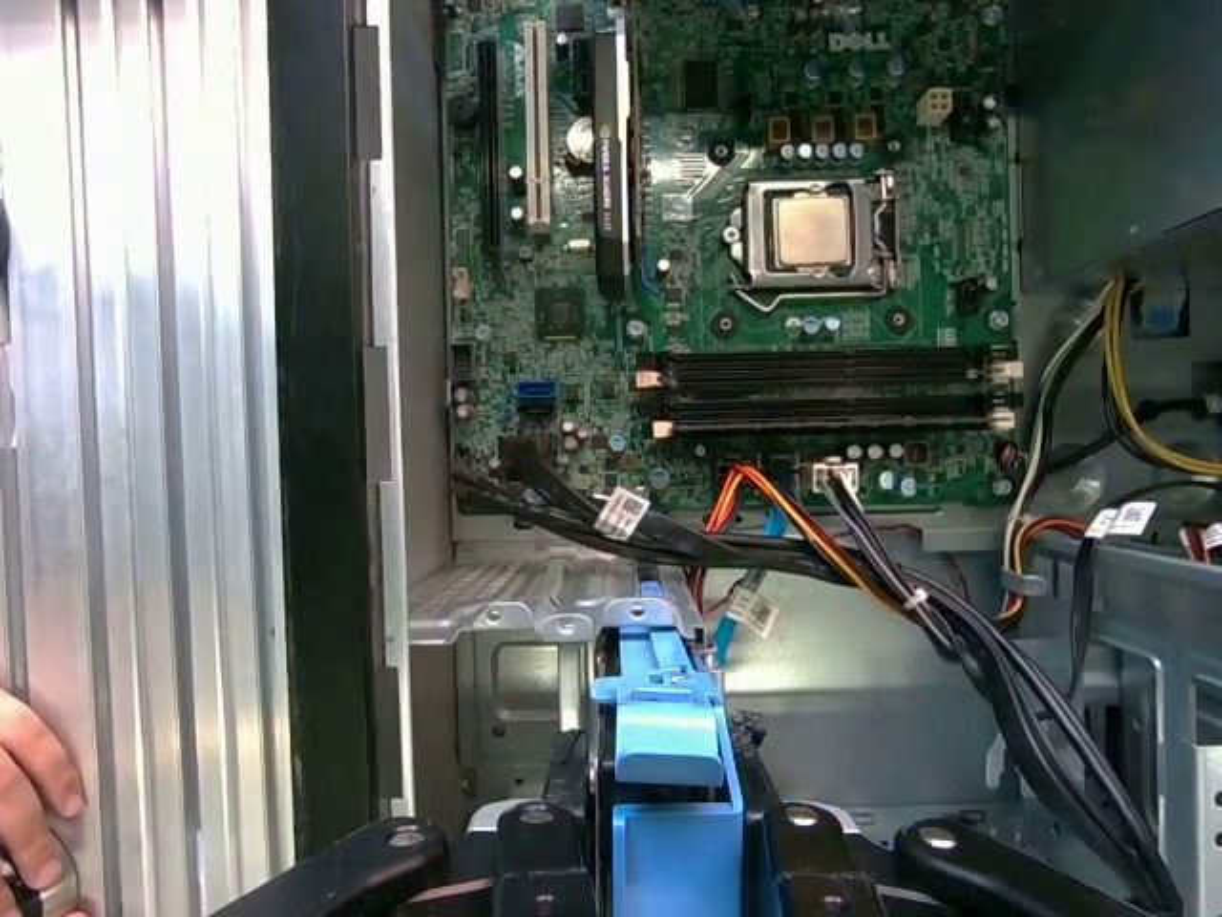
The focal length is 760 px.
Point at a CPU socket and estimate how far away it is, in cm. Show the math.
Position in the image: (804, 237)
Opposite edges: (724, 234), (894, 234)
Apparent size = 894 - 724 = 170 px
Actual size: about 7.3 cm
Depth = focal length * actual size / apparent size = 760 * 7.3 / 170 = 32.6 cm
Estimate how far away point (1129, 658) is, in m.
0.322
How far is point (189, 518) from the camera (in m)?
0.348
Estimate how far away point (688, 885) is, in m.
0.113
